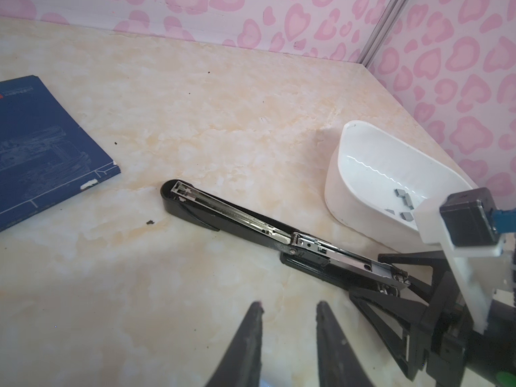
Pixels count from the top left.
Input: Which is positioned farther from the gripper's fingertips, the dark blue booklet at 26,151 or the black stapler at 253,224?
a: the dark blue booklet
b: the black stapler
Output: a
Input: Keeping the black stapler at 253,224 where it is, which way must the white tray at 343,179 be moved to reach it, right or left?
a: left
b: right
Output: a
